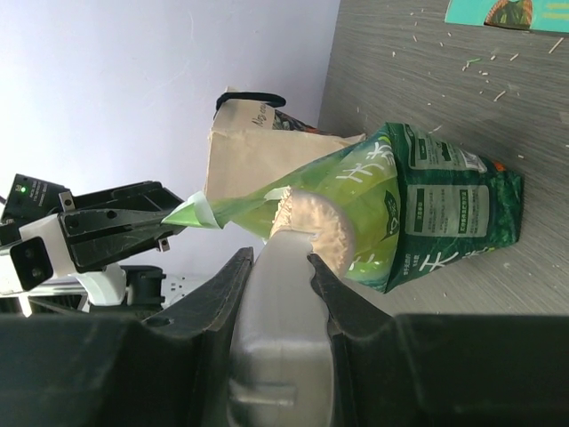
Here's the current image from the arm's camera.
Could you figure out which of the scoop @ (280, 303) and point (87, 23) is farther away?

point (87, 23)

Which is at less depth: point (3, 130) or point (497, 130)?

point (497, 130)

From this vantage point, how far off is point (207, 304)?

3.4 inches

